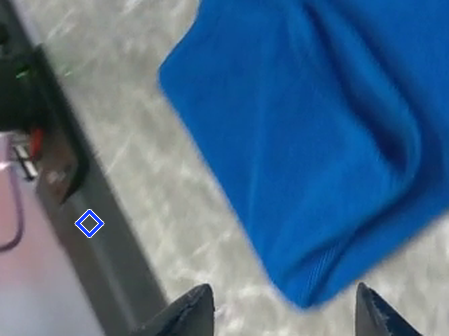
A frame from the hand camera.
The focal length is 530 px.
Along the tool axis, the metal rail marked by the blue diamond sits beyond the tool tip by 21.1 centimetres.
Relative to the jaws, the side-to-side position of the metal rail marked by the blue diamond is 17.7 centimetres to the left.
